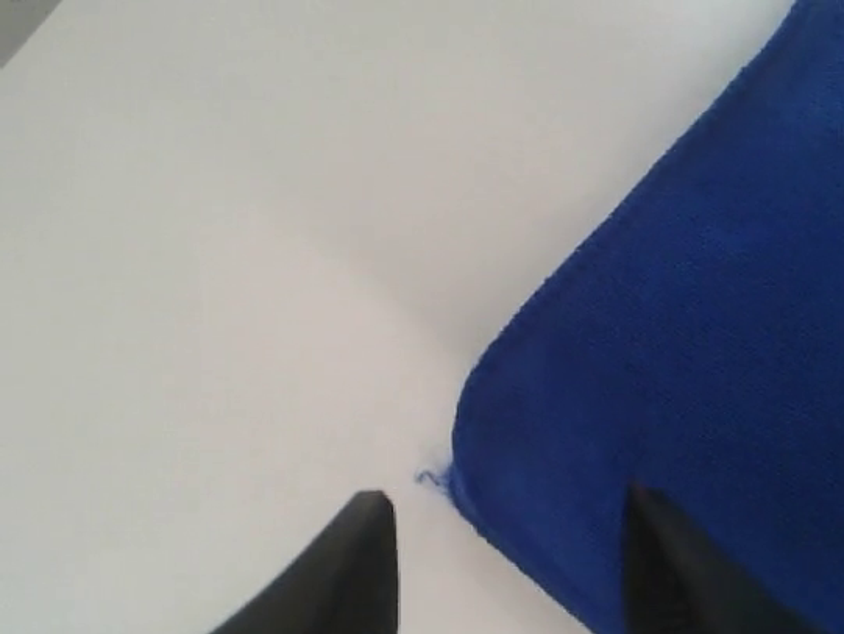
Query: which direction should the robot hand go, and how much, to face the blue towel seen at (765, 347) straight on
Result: right: 6.6 cm, up: 0.2 cm
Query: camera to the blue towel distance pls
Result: approx. 19.3 cm
